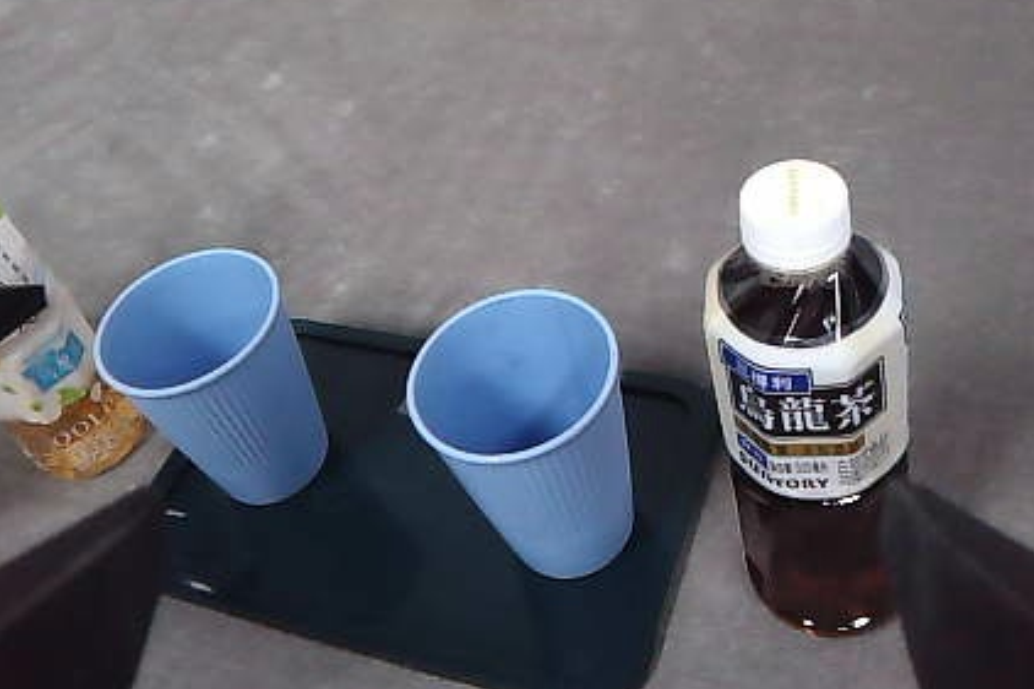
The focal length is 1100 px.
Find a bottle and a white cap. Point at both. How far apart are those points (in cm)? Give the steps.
Bottle: at (807, 332), depth ≈ 32.0 cm
White cap: at (795, 221), depth ≈ 30.8 cm
Difference in the image plane ≈ 3.2 cm
Depth difference = 32.0 - 30.8 = 1.2 cm
Straight-line distance = √(difference in the image plane² + depth difference²) = √(3.2² + 1.2²) = 3.4 cm
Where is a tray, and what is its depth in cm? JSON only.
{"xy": [376, 562], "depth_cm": 49.7}
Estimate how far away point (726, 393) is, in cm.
35.5
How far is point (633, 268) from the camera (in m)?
0.591
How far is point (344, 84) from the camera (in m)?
0.773
